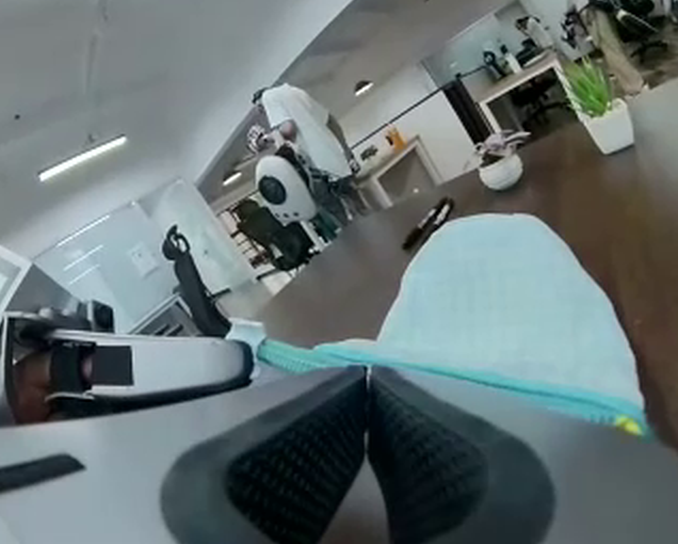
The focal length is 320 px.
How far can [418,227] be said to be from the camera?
1.592ft

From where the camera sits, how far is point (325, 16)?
2.395 metres

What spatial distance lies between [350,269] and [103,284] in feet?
16.255

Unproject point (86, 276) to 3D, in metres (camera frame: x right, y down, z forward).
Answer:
(-3.582, 0.186, 4.057)

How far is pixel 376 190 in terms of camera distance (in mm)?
2184

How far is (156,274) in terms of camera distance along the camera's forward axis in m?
4.677

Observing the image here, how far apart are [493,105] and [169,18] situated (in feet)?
12.255

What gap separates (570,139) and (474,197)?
177 millimetres

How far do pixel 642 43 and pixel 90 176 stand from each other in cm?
809.1

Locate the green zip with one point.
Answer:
(320, 357)

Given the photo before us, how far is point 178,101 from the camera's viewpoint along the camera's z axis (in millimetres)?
4163

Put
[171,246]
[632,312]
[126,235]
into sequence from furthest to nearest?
[126,235]
[171,246]
[632,312]

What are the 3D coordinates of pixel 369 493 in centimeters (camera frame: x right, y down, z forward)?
(1.5, 13.0, 17.5)

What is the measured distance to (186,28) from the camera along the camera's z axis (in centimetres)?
315.9

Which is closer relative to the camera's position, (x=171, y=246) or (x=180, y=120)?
(x=171, y=246)

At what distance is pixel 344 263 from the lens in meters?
0.619

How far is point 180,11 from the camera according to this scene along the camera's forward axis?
9.154 ft

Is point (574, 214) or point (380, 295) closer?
point (574, 214)
